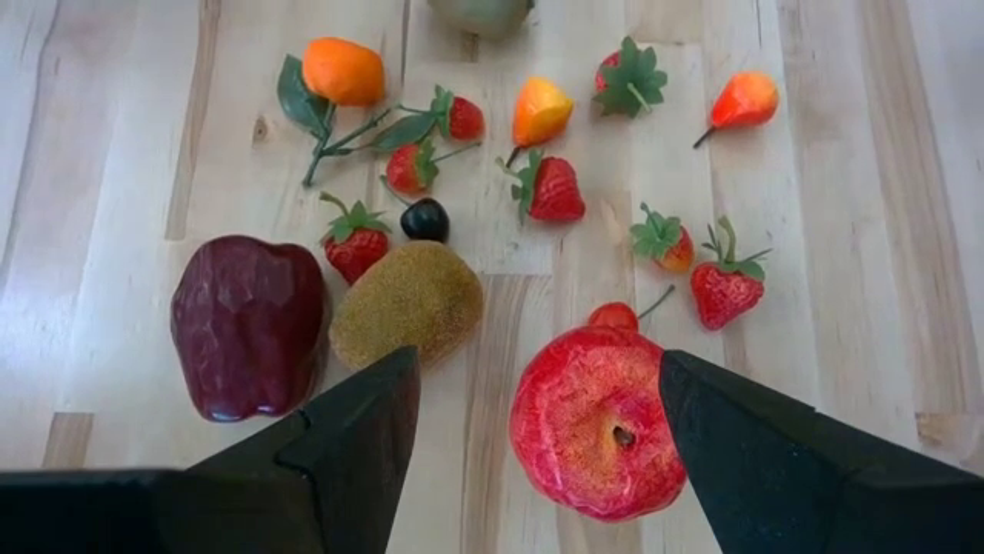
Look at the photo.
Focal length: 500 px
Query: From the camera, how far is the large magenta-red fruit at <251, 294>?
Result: 8.2 inches
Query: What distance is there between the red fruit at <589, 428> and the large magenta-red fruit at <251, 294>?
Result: 5.8 inches
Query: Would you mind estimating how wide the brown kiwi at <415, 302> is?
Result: 2.7 inches
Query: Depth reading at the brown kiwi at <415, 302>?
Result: 8.4 inches
